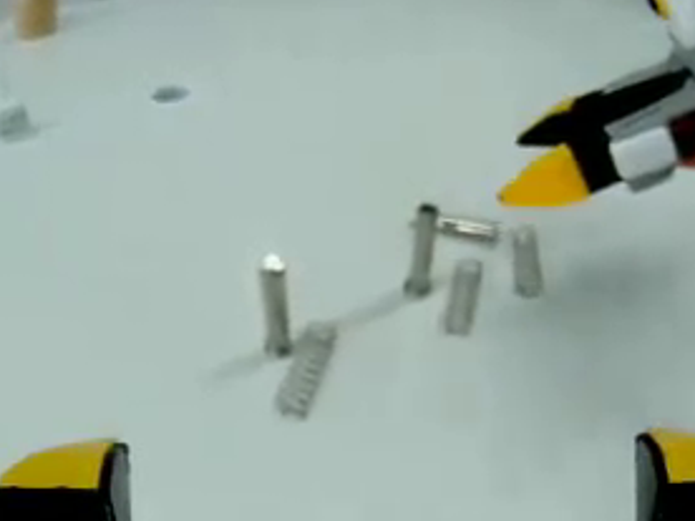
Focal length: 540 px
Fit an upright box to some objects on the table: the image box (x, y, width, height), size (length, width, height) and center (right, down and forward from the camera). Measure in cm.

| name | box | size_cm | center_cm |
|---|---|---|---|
| metal cylinder | [259, 254, 33, 103] | [1.2, 0.8, 5.8] | [-3.4, 2.6, 25.9] |

